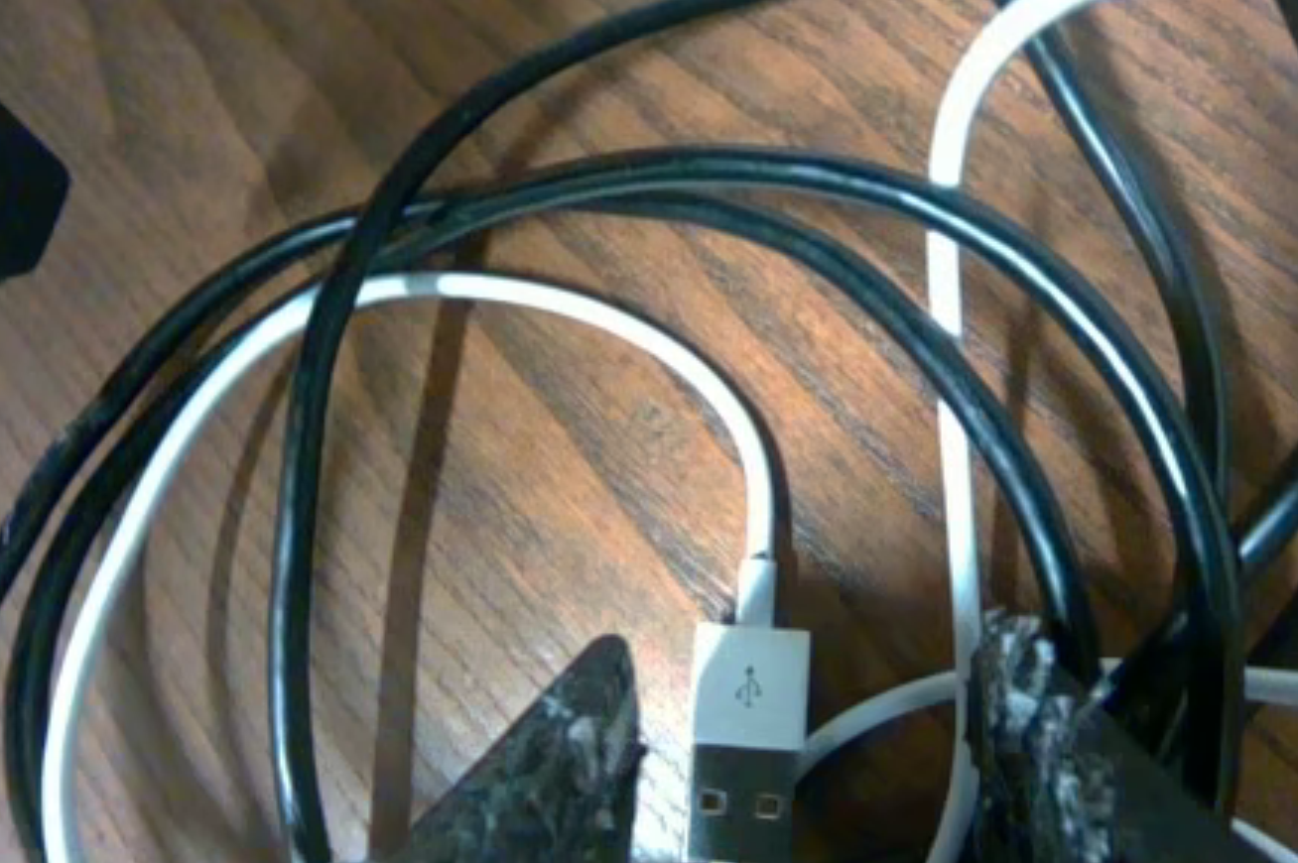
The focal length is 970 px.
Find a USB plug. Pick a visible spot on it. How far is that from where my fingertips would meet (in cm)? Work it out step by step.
Where the fingertips would meet: pixel (781, 734), depth ≈ 9.5 cm
USB plug: pixel (748, 656), depth ≈ 10.9 cm
Forward = object depth - fingertip depth = 10.9 - 9.5 = 1.4 cm
Right of the fingertips ≈ -0.4 cm
Down from the fingertips ≈ -0.4 cm
Straight-line distance = √(forward² + right² + down²) = √(1.4² + (-0.4)² + (-0.4)²) = 1.5 cm
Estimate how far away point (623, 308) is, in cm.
13.5
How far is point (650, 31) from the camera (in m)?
0.148
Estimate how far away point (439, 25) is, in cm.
15.5
